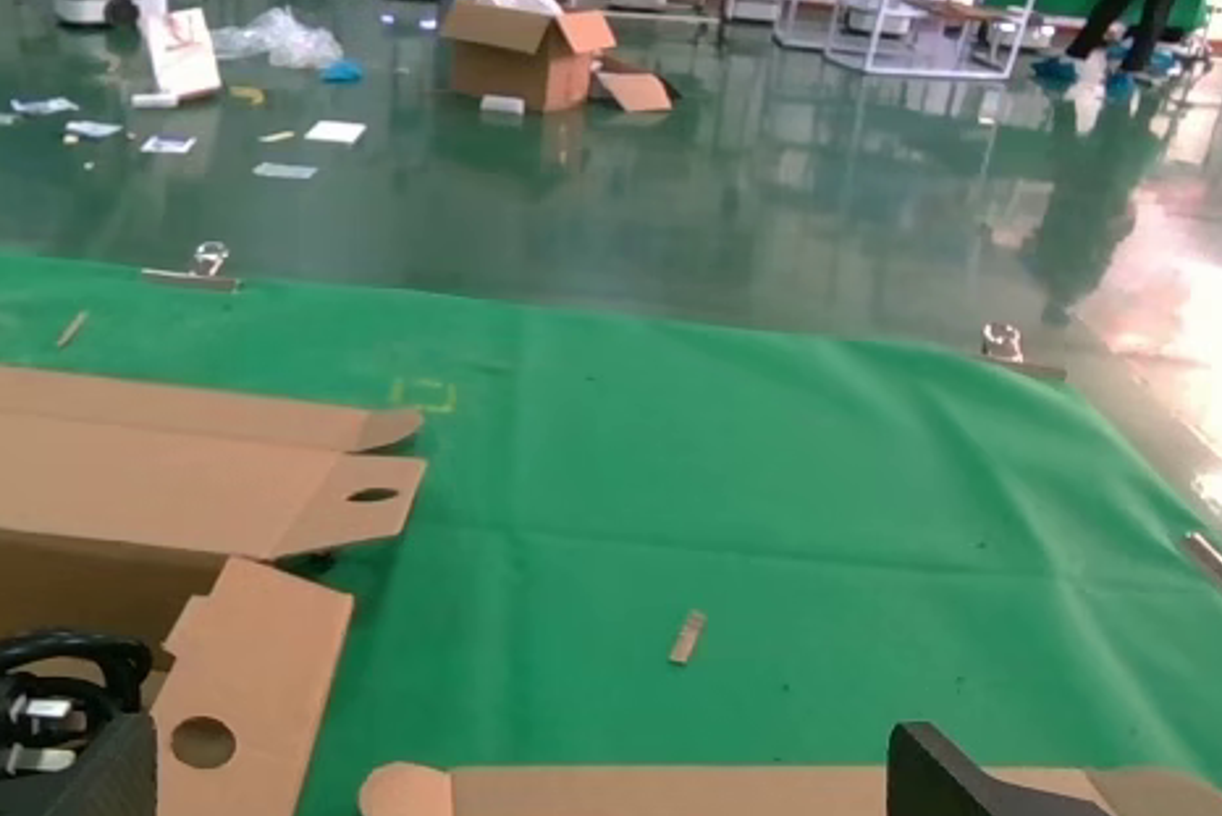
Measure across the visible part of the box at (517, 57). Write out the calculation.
Real span ≈ 55.9 cm
Endpoints: (453, 51), (591, 64)
Span in the image = sqrt((591 - 453)^2 + (64 - 51)^2) = 139 px
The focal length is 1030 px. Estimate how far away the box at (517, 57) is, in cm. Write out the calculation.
Depth = focal length * real span / span in the image = 1030 * 55.9 / 139 = 414.2 cm
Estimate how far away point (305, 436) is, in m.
0.570
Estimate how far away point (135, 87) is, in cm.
391.7
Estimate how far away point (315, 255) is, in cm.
275.2
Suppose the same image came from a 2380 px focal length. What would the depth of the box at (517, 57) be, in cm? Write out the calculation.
Depth = focal length * real span / span in the image = 2380 * 55.9 / 139 = 957.1 cm
